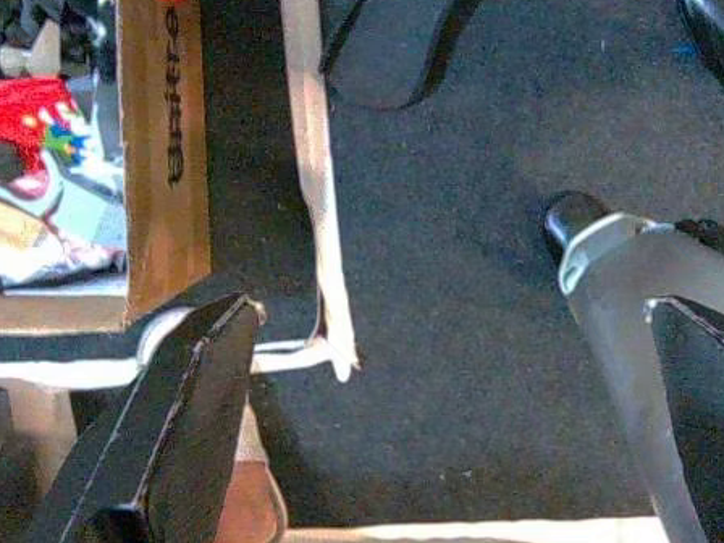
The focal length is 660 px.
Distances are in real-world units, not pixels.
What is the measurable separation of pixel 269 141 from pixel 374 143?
10.3 cm

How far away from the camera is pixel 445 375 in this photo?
2.252 feet

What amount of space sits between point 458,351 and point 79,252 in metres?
0.371

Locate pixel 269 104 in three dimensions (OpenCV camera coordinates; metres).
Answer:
(-0.090, -0.164, 0.640)

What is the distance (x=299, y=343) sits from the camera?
2.267ft

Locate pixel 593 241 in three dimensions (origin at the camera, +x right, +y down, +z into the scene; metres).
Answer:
(0.120, -0.016, 0.333)

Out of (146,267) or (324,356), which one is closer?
(146,267)

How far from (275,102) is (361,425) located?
1.131ft

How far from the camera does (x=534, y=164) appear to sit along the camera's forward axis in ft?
2.059

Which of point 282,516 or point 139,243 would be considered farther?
point 282,516

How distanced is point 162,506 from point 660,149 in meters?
0.638

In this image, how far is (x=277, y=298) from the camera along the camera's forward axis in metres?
0.683

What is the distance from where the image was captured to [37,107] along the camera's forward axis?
559 mm

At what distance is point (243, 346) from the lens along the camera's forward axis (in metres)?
0.104

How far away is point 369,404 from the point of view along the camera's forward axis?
70.2cm

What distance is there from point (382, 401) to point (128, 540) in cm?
64.1

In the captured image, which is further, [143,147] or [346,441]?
[346,441]

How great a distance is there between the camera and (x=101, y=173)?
1.961 ft

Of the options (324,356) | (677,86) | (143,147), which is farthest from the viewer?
(324,356)

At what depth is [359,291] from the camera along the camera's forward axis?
2.212 ft

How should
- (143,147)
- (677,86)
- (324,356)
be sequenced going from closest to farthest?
(143,147) < (677,86) < (324,356)

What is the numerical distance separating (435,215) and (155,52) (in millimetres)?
292

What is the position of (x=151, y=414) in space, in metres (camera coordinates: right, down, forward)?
(-0.023, 0.016, 0.076)
